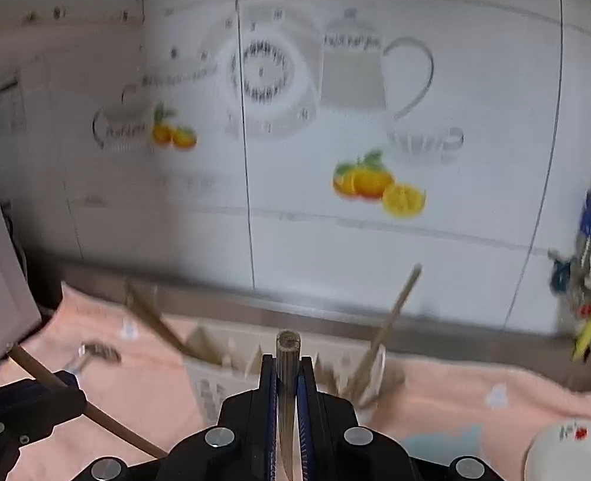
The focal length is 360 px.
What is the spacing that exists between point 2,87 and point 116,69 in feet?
0.974

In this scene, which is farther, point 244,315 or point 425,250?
point 244,315

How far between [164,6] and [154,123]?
148 mm

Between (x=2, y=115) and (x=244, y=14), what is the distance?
496mm

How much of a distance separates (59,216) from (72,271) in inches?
3.92

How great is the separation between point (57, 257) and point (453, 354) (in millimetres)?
664

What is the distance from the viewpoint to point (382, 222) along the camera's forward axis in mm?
387

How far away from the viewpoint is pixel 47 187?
1.678ft

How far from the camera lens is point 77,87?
41.2 centimetres

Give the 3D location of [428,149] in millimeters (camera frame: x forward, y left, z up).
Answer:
(340, -132, 93)

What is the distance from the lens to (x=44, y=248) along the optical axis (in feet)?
1.920

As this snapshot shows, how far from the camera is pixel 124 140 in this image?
0.432 meters

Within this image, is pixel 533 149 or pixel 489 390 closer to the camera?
pixel 533 149

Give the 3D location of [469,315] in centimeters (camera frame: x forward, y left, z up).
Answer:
(40.1, -21.3, -8.6)

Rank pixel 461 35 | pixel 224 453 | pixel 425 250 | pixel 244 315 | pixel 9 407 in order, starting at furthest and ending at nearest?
pixel 244 315, pixel 425 250, pixel 461 35, pixel 9 407, pixel 224 453

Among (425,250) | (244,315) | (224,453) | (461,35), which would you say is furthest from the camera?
(244,315)

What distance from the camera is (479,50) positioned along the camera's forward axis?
0.280 metres

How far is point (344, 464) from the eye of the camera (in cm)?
7.0

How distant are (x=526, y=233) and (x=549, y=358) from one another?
17.2cm

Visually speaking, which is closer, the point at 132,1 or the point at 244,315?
the point at 132,1

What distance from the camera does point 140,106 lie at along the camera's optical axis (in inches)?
15.85

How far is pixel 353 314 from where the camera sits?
0.431 m

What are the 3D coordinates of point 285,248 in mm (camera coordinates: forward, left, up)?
(436, 12, -9)
